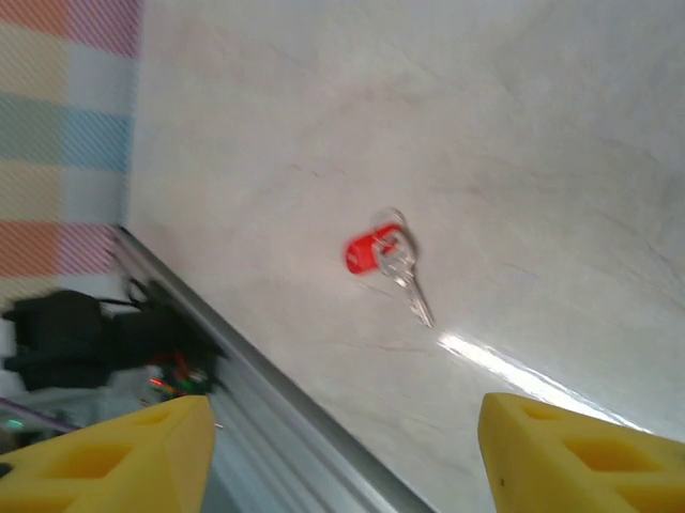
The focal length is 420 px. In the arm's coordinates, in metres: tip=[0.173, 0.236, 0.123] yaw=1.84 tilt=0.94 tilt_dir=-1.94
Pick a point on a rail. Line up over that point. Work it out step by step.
Rail: pixel (269, 429)
Where the gripper would land: (550, 350)
Offset right in the picture ≈ -0.212 m
Offset up in the picture ≈ -0.086 m
Picture right, in the arm's axes = (cos(yaw), sin(yaw)) = (cos(1.84), sin(1.84)) = (-0.266, 0.964)
Picture up, in the arm's axes = (-sin(yaw), cos(yaw)) = (-0.964, -0.266)
Move = offset right * picture right + offset up * picture up = -0.212 * (-0.266, 0.964) + (-0.086) * (-0.964, -0.266) = (0.139, -0.181) m
Target = tip + move = (0.173, 0.236) + (0.139, -0.181) = (0.312, 0.055) m
Distance to move = sqrt(0.139^2 + (-0.181)^2) = 0.228 m
Lined up before moving (within 0.02 m)? 0.228 >= 0.02, so no
